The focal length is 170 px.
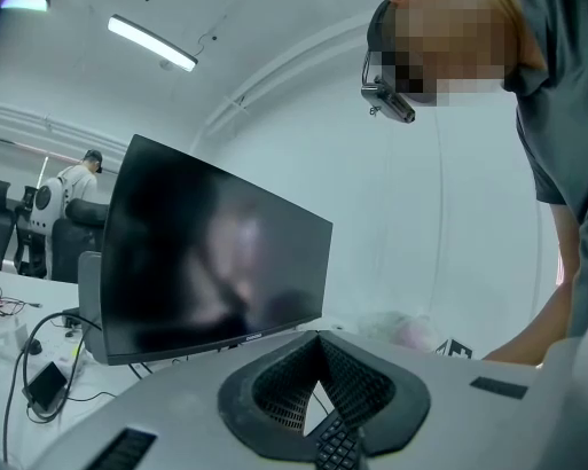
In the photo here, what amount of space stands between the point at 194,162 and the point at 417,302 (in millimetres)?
986

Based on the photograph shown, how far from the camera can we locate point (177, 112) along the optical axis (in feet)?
7.360

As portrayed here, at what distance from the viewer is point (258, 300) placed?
397mm

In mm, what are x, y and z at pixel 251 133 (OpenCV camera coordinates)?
(-598, -1391, 2207)

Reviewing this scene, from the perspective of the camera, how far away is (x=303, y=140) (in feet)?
4.836

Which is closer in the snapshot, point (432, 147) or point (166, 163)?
point (166, 163)

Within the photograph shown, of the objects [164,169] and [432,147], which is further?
[432,147]

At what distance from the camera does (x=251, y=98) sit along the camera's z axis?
1909mm

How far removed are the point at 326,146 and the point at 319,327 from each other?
49.97 inches

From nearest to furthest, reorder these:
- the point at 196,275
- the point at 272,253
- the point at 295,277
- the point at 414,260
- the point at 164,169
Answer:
1. the point at 164,169
2. the point at 196,275
3. the point at 272,253
4. the point at 295,277
5. the point at 414,260

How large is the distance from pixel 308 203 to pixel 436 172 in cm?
84.8

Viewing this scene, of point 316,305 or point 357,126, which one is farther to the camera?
point 357,126

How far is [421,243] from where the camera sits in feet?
2.405

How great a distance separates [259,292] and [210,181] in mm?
265

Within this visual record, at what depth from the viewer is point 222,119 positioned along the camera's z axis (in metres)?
2.379

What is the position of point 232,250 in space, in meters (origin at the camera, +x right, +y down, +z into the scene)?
(-0.127, 0.031, 0.346)

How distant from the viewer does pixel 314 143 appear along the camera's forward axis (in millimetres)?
1370

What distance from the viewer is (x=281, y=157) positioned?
1.629 metres

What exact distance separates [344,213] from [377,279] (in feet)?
1.477

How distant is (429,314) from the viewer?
0.630m

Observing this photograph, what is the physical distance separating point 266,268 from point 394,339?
1.672ft

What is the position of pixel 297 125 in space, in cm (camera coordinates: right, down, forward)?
(1.6, -109.4, 158.8)

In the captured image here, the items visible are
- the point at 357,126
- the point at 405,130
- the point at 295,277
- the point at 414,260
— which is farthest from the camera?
the point at 357,126
